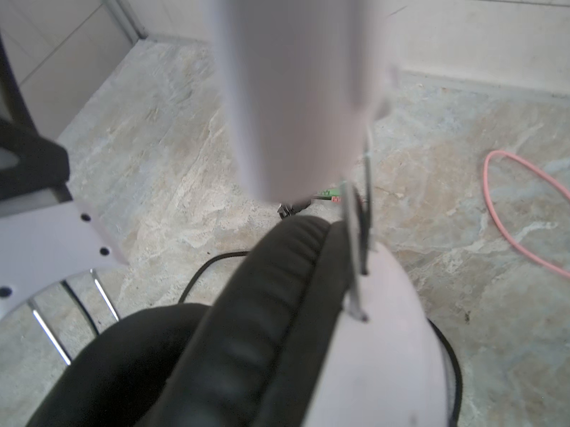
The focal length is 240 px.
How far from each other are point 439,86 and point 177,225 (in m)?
0.380

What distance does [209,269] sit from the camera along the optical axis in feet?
0.871

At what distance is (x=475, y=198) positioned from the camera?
0.831ft

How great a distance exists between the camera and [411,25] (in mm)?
326

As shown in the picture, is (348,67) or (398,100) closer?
(348,67)

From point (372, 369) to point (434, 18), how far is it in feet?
1.313

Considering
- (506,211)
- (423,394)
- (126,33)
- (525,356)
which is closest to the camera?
(423,394)

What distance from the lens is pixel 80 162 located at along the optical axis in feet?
1.201

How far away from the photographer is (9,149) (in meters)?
0.101

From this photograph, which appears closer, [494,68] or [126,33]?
[494,68]

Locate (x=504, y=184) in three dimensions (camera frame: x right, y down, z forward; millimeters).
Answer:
(239, -29, 255)

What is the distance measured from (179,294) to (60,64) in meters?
0.448

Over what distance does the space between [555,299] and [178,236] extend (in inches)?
15.08

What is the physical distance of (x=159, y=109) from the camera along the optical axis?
1.278 ft

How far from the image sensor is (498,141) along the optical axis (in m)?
0.278

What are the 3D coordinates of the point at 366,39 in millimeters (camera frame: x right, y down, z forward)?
(23, -46, 70)

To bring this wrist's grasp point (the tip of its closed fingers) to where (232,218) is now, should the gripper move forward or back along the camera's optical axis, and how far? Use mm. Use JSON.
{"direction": "forward", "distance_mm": 197}

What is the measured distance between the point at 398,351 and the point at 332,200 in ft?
0.721

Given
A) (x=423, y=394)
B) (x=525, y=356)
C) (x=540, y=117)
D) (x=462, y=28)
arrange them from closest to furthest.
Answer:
(x=423, y=394) → (x=525, y=356) → (x=540, y=117) → (x=462, y=28)

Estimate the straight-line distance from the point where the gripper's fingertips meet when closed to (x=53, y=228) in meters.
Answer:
0.116

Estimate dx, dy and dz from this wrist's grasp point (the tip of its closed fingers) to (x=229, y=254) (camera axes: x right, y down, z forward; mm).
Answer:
(-64, -12, 179)

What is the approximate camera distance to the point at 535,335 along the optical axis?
0.194 m

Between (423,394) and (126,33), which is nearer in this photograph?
(423,394)

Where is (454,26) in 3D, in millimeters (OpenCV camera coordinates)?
(212, -217, 308)

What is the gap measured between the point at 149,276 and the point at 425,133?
364mm

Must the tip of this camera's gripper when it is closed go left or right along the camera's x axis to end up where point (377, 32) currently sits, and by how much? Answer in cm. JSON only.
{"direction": "right", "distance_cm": 2.3}

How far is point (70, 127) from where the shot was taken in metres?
0.403
